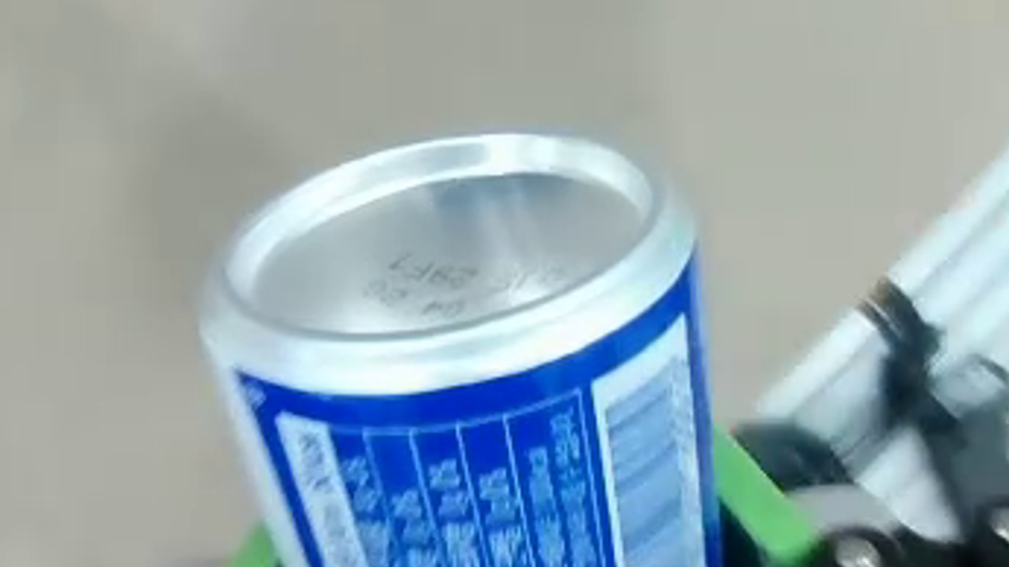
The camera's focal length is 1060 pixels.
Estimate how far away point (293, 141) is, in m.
0.30
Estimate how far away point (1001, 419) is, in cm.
48.8
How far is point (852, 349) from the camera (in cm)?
51.4
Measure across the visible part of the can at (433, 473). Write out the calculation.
True size ≈ 4.7 cm
Edge pixels: (259, 488), (708, 451)
Size in the image = √((708 - 259)² + (488 - 451)²) = 451 px
